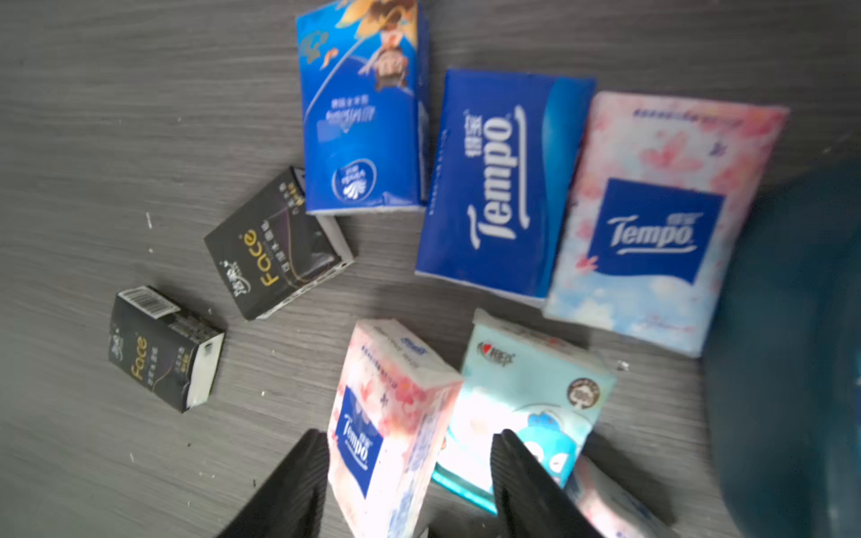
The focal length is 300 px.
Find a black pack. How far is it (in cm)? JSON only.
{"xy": [163, 342], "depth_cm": 16.9}
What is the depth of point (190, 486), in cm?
21.3
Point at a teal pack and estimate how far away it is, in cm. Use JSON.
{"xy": [539, 385], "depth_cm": 10.9}
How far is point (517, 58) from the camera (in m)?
0.127
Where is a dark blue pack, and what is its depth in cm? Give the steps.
Location: (512, 124)
Edge pixels: (436, 162), (567, 193)
Size in the image = √((567 − 436)² + (193 − 162)²) = 135 px
True size ≈ 4.7 cm
Depth = focal length × true size ÷ size in the image = 300 × 4.7 ÷ 135 = 10.4 cm
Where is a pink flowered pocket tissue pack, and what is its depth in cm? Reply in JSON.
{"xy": [674, 161], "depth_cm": 9.3}
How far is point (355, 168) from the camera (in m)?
0.119
